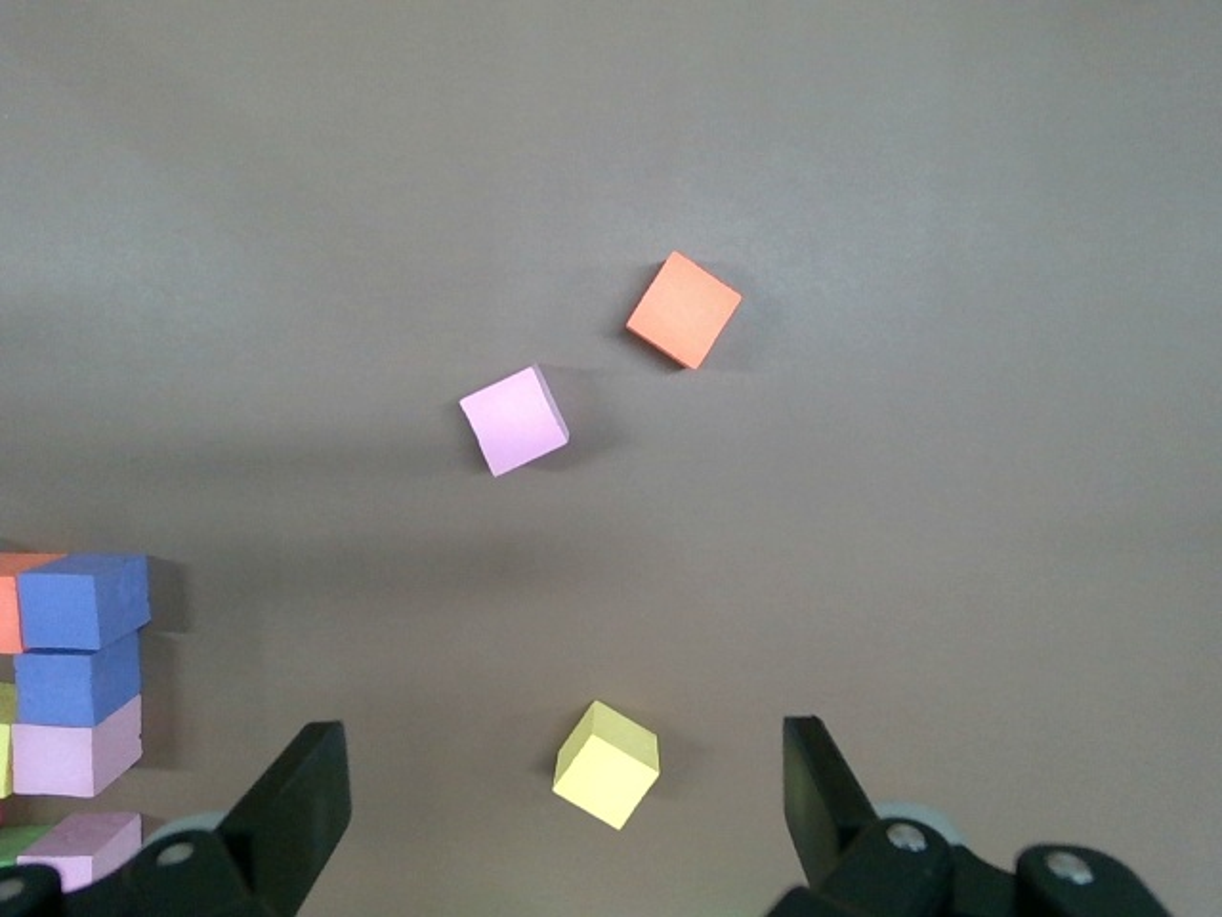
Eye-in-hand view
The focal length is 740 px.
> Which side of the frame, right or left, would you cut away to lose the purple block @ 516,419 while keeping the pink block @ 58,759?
Right.
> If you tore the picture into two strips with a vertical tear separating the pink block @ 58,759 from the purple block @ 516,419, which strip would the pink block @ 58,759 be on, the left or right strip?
Left.
